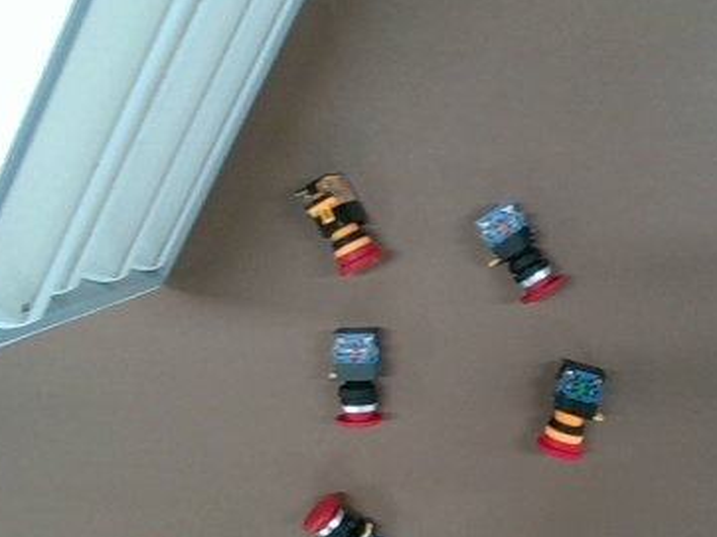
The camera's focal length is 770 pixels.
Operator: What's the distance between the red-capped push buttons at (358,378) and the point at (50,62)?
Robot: approx 34.8 cm
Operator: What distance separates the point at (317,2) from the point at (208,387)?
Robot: Looks like 32.4 cm.
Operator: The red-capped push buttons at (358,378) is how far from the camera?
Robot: 61.3 cm, roughly.
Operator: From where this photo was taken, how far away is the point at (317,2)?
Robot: 60.5 cm or so.
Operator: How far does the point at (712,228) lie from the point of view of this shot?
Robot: Maybe 58.1 cm.
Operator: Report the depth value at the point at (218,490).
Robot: It's about 67.2 cm away.
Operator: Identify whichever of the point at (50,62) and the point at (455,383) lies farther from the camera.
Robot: The point at (455,383), I'd say.
